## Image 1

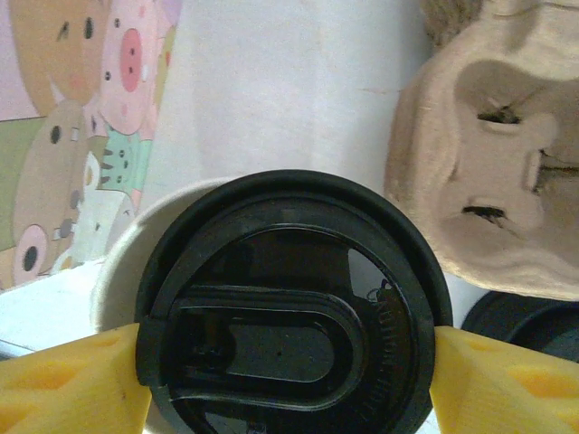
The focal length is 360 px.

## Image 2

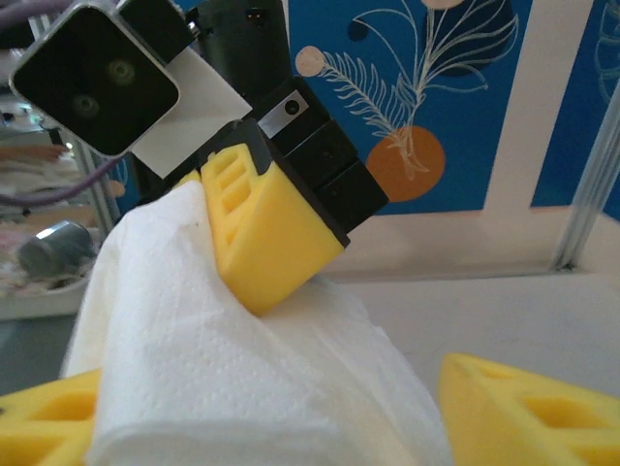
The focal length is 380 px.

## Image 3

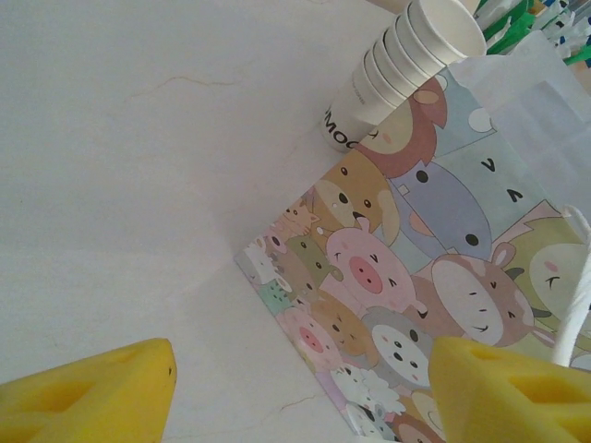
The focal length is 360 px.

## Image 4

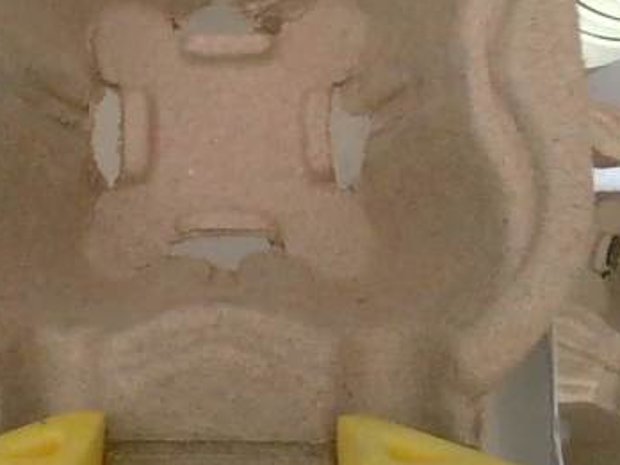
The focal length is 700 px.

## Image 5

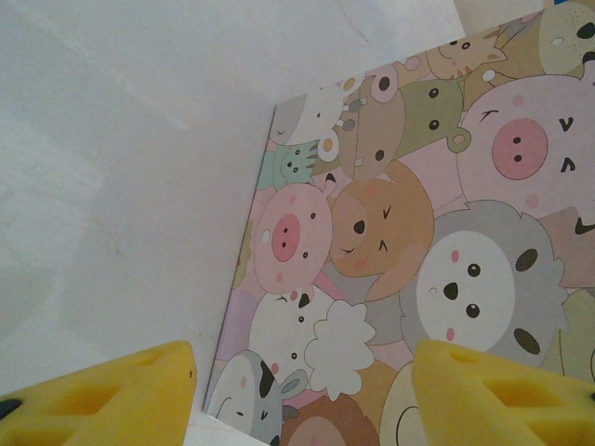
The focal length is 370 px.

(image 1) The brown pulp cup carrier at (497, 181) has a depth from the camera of 17.5 centimetres.
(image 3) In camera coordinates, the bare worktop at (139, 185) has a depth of 33.7 centimetres.
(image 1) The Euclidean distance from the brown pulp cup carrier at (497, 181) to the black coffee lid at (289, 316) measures 14.4 centimetres.
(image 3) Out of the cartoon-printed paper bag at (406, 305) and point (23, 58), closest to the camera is the cartoon-printed paper bag at (406, 305).
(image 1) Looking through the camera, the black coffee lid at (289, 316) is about 8.4 centimetres away.
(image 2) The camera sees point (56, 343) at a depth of 67.2 centimetres.
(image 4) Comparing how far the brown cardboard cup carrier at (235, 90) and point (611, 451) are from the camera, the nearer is the brown cardboard cup carrier at (235, 90).
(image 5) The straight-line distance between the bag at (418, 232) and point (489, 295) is 4.1 centimetres.
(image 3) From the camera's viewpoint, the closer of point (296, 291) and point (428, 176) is point (428, 176).
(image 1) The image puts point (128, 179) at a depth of 19.1 centimetres.
